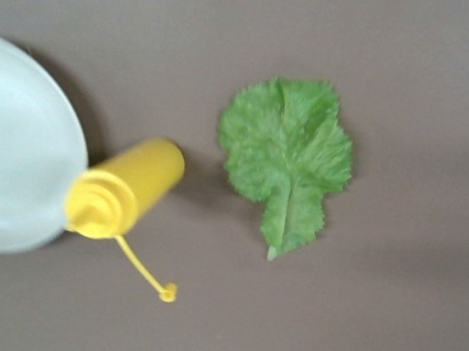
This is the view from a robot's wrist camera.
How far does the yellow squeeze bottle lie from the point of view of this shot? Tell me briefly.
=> Looking through the camera, the yellow squeeze bottle is about 32.1 centimetres away.
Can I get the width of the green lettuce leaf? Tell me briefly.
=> Measured across, the green lettuce leaf comes to 11.1 centimetres.
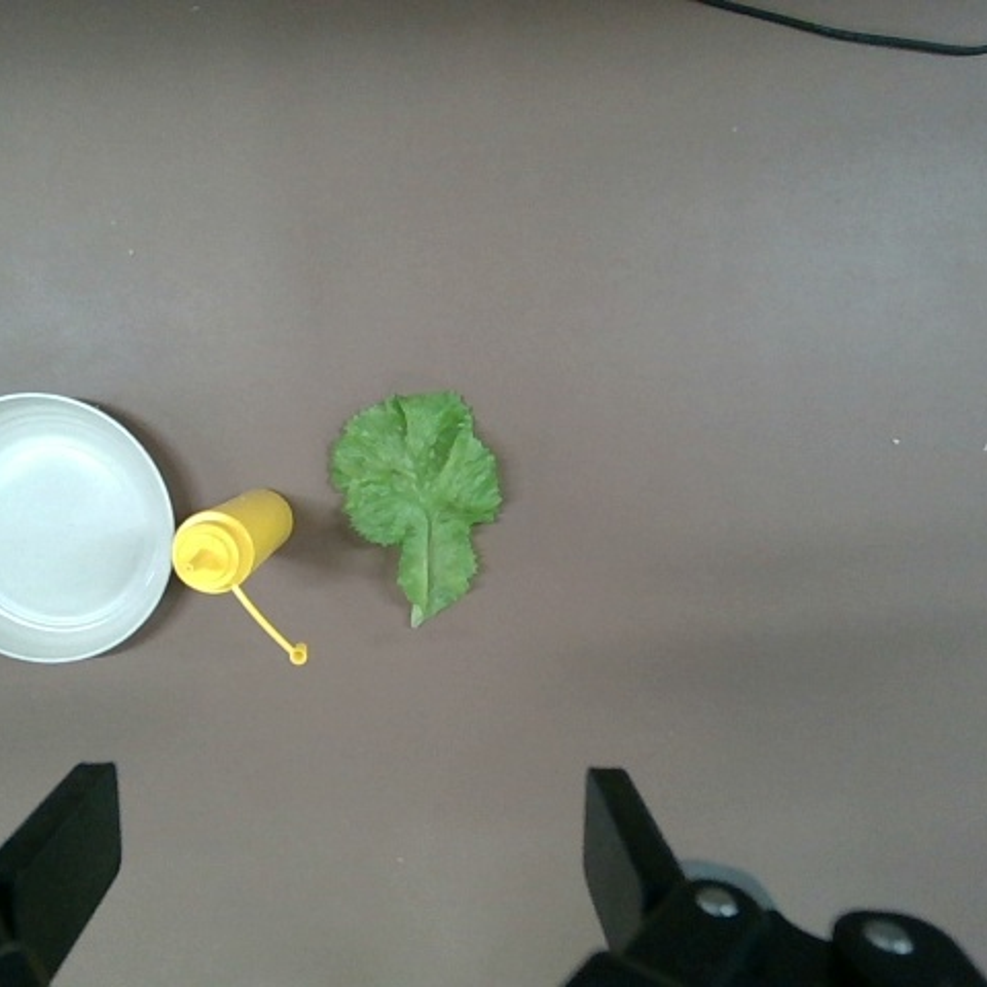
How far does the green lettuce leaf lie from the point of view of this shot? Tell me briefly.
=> Looking through the camera, the green lettuce leaf is about 56.9 centimetres away.
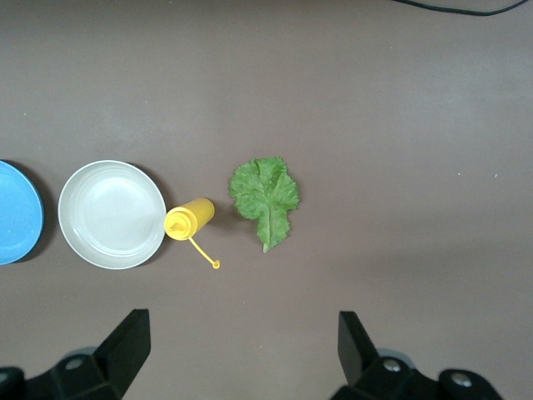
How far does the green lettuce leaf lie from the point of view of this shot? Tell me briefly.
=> Looking through the camera, the green lettuce leaf is about 56.6 centimetres away.
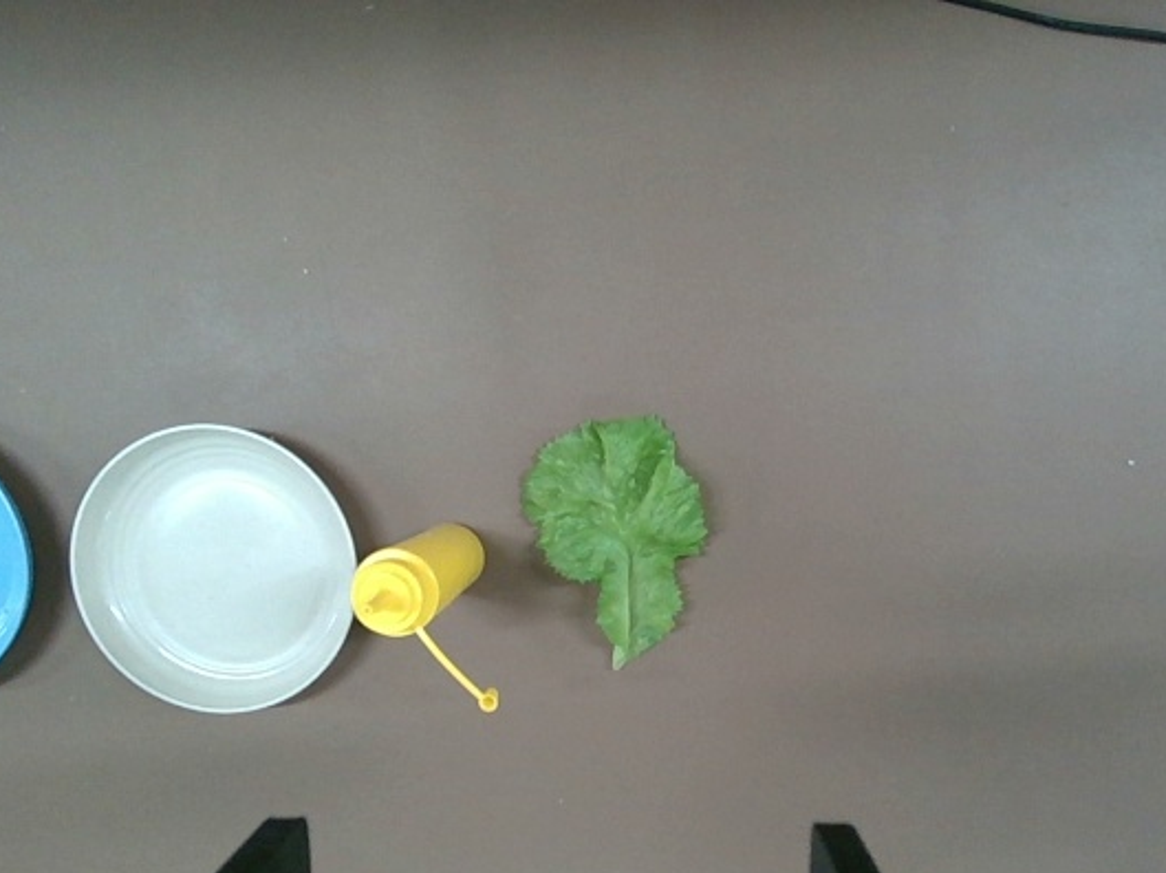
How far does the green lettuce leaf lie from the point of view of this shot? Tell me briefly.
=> Looking through the camera, the green lettuce leaf is about 56.7 centimetres away.
